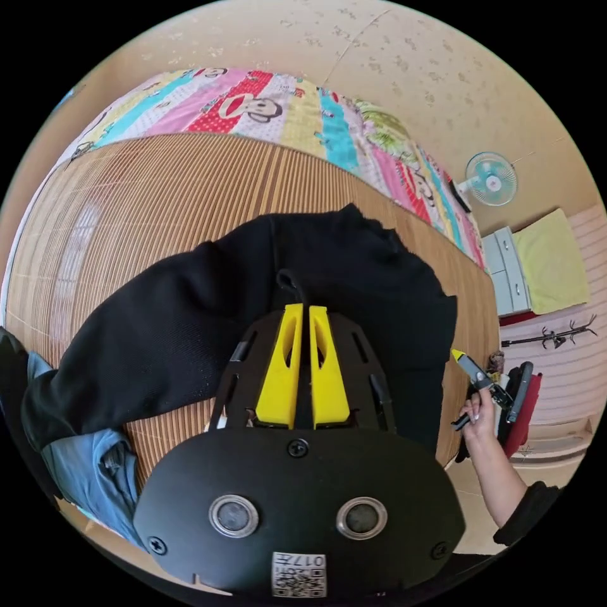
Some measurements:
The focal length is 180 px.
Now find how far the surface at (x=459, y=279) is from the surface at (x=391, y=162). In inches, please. About 21.4in.
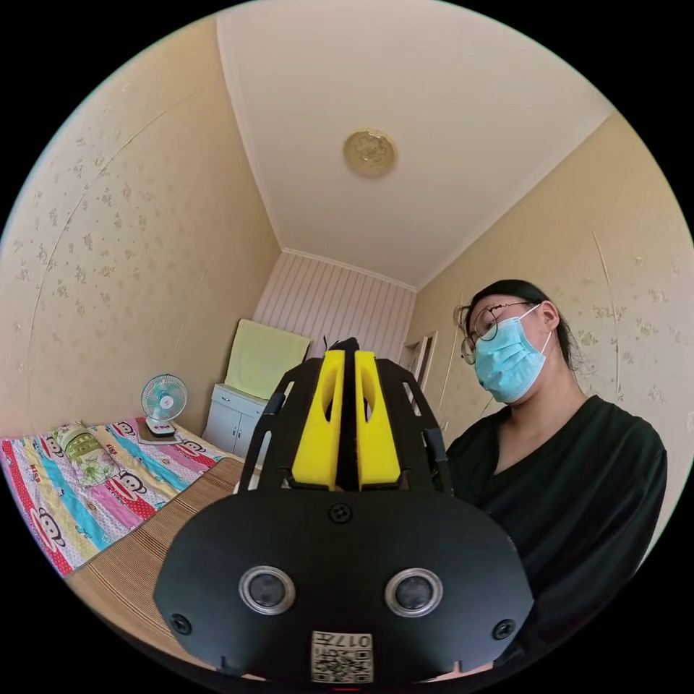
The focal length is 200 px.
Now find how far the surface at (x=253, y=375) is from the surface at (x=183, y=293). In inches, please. About 58.8in.
